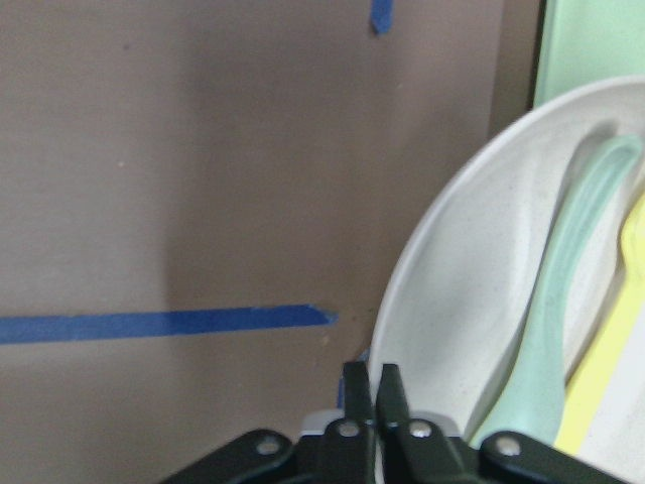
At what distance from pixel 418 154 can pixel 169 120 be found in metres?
0.12

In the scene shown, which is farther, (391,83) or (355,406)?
(391,83)

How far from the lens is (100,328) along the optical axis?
0.19m

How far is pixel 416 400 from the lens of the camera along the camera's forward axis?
19.1cm

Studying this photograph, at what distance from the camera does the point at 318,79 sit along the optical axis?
20.7 cm

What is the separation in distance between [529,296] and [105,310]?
17.9 centimetres

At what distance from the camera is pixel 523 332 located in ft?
0.68

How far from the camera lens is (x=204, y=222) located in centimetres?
19.8

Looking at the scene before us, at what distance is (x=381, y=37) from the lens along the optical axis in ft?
0.71

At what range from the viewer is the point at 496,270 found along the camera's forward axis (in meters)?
0.20

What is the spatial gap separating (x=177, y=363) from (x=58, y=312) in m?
0.05

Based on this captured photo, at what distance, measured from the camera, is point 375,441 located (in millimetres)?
106

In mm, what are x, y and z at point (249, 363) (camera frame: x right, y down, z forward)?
(-37, 56, 216)

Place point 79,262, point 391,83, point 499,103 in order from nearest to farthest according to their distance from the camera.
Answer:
point 79,262 < point 391,83 < point 499,103

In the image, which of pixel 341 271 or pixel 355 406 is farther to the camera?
pixel 341 271

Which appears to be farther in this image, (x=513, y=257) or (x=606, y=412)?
(x=606, y=412)

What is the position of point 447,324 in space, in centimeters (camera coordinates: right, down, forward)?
(4.8, 3.4, 19.4)

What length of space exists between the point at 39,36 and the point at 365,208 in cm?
14.5

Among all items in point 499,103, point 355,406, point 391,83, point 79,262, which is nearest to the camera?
point 355,406

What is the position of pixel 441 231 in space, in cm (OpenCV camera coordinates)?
(4.3, -0.4, 18.4)

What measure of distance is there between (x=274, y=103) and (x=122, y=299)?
103 millimetres

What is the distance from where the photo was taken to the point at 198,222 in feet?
0.65

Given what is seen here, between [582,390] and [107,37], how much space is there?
0.846ft
